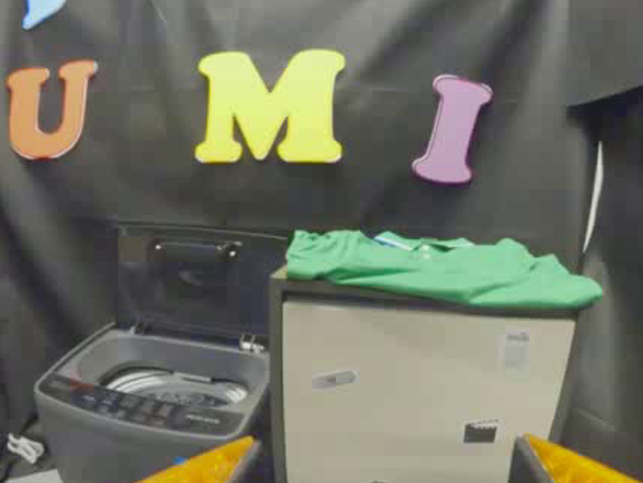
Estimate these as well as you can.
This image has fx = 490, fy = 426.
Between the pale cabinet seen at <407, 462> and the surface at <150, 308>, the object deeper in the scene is the surface at <150, 308>.
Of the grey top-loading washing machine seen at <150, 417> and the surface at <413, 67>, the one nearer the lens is the grey top-loading washing machine seen at <150, 417>.
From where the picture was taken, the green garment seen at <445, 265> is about 59.4 centimeters away.
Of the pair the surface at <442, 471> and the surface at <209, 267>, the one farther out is the surface at <209, 267>.
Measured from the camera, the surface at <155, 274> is 89.8 centimeters away.
